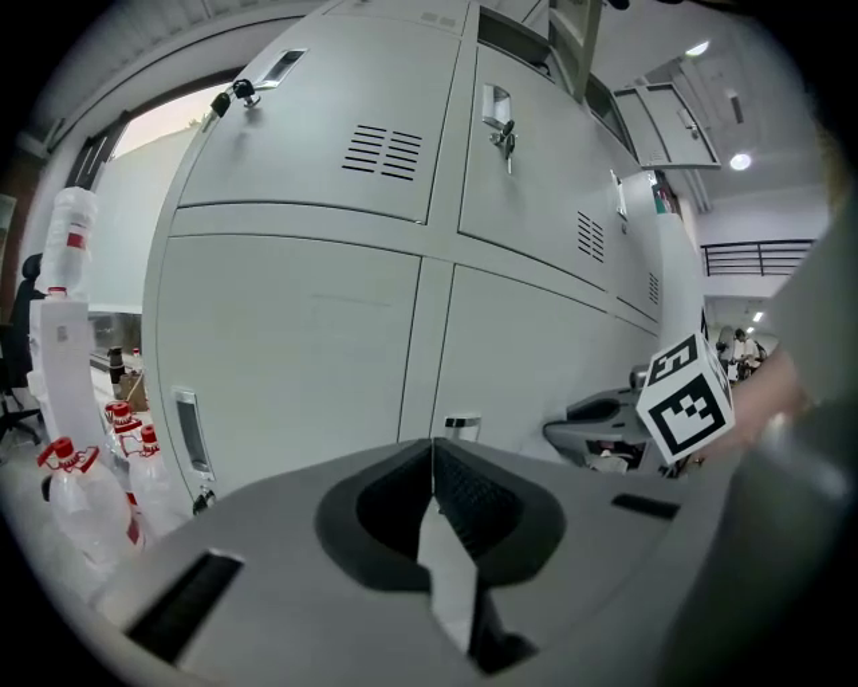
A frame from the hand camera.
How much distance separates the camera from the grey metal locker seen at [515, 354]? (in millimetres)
207 mm
